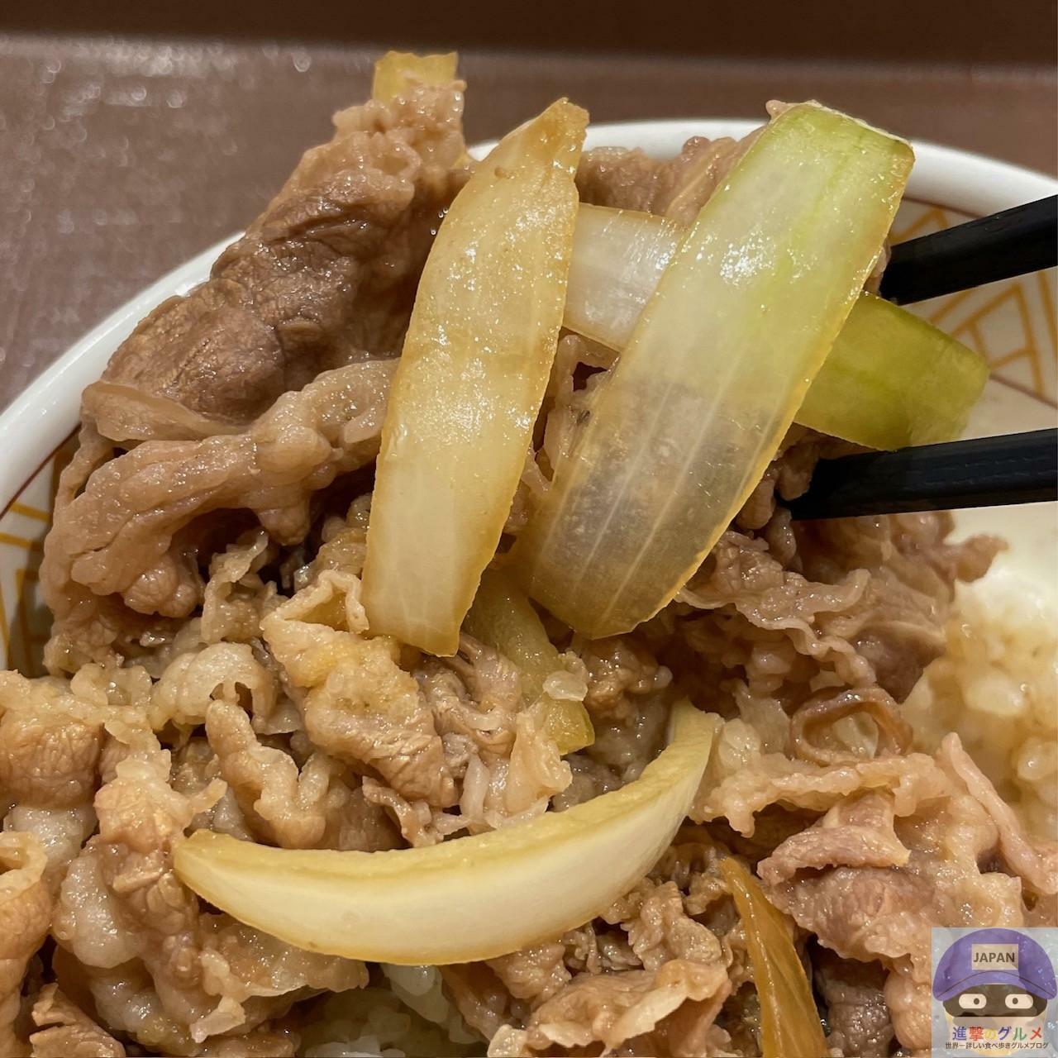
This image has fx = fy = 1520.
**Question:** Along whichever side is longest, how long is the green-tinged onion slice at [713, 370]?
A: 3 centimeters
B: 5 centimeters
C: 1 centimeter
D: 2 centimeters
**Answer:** B

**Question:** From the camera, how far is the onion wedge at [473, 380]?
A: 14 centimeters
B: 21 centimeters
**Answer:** A

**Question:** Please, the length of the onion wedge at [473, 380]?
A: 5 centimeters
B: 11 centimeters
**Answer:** A

